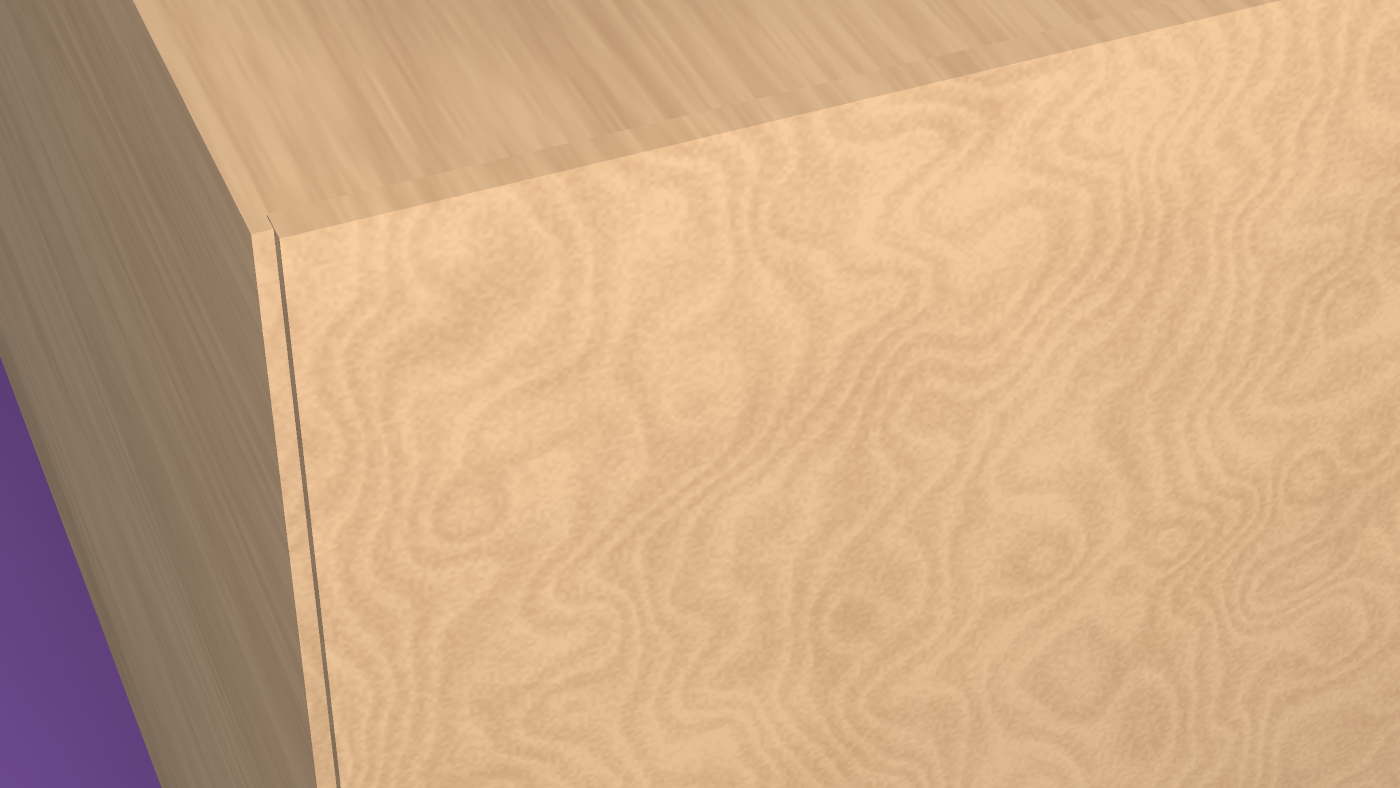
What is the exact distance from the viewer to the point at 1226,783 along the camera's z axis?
621mm

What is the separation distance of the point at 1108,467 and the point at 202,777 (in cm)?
25.1

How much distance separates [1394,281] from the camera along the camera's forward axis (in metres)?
0.544

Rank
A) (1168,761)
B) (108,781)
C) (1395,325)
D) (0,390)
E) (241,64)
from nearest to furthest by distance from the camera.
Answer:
(241,64) → (1395,325) → (1168,761) → (108,781) → (0,390)

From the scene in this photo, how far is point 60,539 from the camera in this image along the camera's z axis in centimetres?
85.9

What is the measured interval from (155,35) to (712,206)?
0.098 m

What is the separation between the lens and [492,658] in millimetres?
508

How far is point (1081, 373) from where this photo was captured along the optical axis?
1.720 ft

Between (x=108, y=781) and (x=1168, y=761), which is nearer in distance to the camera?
(x=1168, y=761)

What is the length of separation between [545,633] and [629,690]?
2.6cm

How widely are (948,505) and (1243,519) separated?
2.82 inches

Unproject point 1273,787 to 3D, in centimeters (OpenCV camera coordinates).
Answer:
(12.5, 8.6, 62.9)

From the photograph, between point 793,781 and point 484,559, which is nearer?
point 484,559

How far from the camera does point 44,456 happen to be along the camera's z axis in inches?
34.07

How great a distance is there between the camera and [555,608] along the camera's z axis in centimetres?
50.7

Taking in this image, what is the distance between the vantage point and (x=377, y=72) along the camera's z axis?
1.546 feet

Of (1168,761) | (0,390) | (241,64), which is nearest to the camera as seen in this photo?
(241,64)

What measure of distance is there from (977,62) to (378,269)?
0.344ft

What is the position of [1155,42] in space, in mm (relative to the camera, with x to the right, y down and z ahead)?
(76, -59, 482)

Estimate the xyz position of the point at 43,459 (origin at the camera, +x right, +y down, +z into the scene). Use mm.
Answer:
(-198, 20, 871)

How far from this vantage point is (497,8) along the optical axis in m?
0.486

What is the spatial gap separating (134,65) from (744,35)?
0.109 meters
